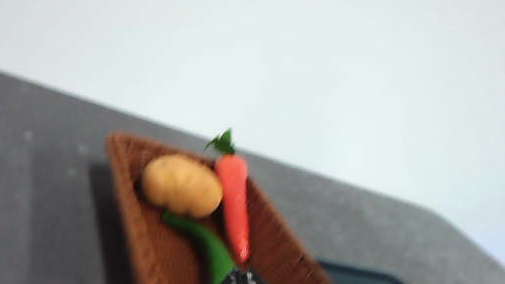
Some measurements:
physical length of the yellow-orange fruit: 9.3 centimeters
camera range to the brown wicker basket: 45.8 centimeters
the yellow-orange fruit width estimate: 6.6 centimeters
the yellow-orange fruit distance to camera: 48.0 centimeters
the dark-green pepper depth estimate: 44.4 centimeters
